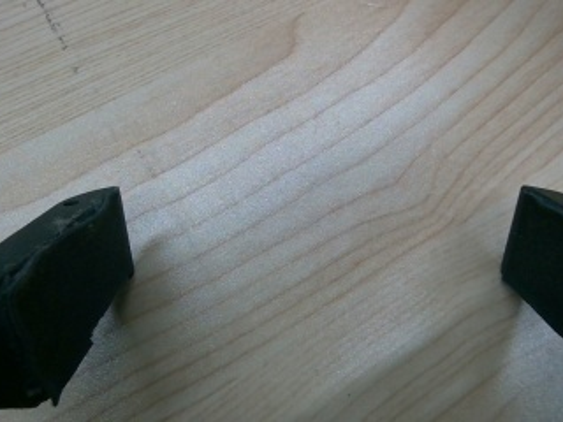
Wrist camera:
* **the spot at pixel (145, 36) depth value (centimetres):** 12
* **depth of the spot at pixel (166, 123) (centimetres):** 11
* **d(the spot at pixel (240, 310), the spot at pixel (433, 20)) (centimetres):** 11
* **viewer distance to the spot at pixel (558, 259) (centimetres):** 7
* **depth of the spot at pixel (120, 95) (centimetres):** 11
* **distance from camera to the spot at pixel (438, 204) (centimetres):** 10
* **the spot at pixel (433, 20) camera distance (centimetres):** 13
